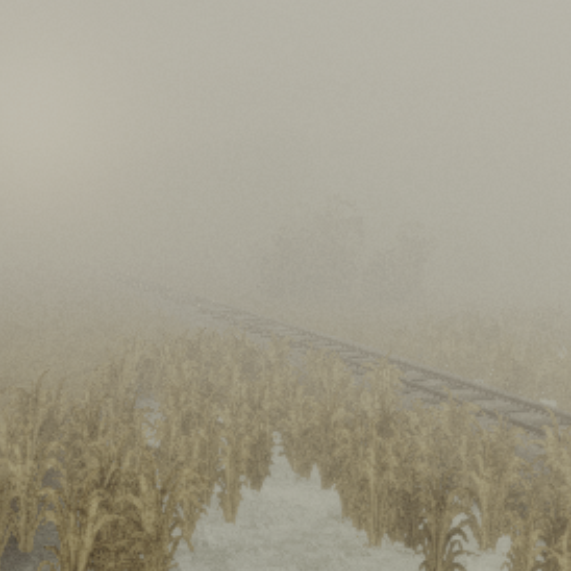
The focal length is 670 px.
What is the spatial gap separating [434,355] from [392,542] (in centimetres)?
1346

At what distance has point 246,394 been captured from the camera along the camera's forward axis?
15.6m

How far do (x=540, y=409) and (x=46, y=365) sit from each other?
49.3ft

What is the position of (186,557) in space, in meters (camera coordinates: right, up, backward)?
(-1.53, -4.12, -10.45)

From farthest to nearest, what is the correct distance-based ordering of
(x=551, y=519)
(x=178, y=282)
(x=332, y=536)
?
(x=178, y=282)
(x=332, y=536)
(x=551, y=519)

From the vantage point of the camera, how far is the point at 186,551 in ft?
34.9

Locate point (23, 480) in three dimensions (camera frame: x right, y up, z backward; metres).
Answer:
(-3.93, -2.89, -10.04)

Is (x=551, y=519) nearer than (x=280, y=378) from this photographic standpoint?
Yes

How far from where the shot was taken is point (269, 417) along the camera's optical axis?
14768 millimetres

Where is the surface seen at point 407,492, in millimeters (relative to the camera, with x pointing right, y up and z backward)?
(1894, -3236, -10894)

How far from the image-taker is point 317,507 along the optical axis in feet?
41.6

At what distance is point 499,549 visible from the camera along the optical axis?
37.9ft

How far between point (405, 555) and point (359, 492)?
1.14 meters

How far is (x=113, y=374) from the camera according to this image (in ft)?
54.0

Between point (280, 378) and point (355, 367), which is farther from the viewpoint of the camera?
point (355, 367)

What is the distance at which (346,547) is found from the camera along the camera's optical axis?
442 inches

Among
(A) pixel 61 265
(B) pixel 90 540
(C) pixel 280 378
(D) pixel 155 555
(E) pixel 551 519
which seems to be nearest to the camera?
(B) pixel 90 540

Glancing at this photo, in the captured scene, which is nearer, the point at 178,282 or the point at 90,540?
the point at 90,540

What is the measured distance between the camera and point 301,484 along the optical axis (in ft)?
45.2
